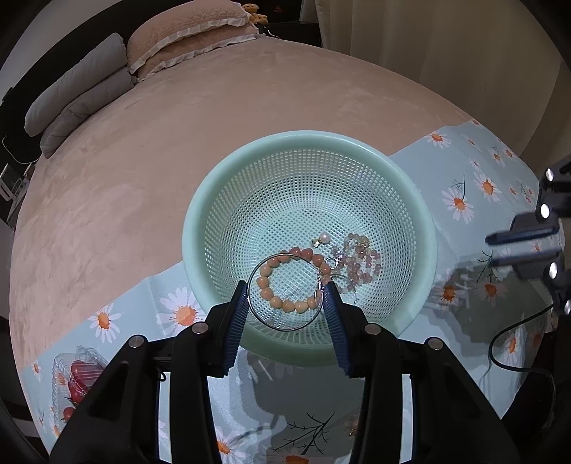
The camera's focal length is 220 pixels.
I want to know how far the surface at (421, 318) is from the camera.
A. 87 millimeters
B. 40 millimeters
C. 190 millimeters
C
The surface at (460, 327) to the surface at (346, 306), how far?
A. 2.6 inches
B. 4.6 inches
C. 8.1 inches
C
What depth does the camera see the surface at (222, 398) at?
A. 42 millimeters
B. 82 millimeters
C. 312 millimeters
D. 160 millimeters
D
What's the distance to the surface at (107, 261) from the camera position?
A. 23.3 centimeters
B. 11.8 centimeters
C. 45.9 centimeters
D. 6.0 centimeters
A
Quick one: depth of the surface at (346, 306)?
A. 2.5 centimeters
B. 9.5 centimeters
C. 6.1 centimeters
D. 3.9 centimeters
B
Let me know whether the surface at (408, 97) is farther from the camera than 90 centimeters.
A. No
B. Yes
A
